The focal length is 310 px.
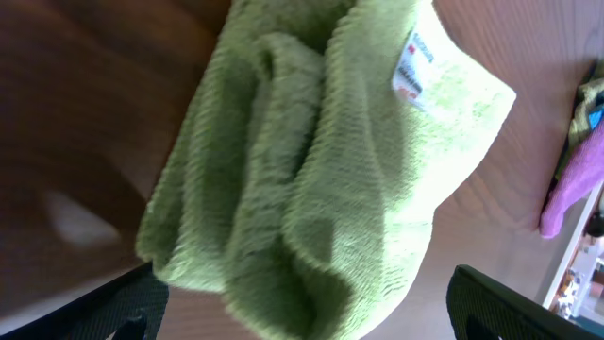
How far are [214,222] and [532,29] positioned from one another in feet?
1.039

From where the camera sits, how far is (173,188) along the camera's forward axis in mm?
91

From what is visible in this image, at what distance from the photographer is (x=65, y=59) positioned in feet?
0.240

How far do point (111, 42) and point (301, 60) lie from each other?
1.93 inches

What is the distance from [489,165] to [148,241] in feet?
0.995

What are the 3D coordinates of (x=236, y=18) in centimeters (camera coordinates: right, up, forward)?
(-2.0, 4.4, 8.9)

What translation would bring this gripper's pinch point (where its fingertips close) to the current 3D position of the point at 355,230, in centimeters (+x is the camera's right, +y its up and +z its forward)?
(1.7, 1.5, 0.3)

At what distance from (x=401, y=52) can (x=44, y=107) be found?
104mm

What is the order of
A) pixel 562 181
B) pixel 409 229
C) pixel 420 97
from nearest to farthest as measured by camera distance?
pixel 420 97 < pixel 409 229 < pixel 562 181

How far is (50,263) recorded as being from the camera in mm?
84

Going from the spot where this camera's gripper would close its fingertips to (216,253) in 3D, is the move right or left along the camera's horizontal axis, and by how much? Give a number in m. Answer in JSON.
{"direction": "left", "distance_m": 0.022}

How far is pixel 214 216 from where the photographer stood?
0.268 feet

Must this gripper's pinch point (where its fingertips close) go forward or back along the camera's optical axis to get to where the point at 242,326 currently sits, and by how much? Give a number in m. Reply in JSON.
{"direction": "forward", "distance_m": 0.045}

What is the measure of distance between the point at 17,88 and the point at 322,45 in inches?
3.03

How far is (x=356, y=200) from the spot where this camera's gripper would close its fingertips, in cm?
3.0

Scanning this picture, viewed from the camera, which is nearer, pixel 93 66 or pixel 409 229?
pixel 93 66

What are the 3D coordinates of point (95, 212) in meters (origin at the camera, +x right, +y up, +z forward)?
(-0.060, -0.012, 0.087)

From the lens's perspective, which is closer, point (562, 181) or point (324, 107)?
point (324, 107)

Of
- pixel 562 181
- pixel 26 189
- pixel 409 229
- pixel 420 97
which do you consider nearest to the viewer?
pixel 26 189

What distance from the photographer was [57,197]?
80mm

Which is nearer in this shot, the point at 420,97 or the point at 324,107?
the point at 324,107

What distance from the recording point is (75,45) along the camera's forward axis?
73mm

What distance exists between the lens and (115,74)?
80 mm

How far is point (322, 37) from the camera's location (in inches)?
3.62

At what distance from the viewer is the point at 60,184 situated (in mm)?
80

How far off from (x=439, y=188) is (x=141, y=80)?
12.4cm

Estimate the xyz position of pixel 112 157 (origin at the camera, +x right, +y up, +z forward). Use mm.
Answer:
(-54, 4, 86)
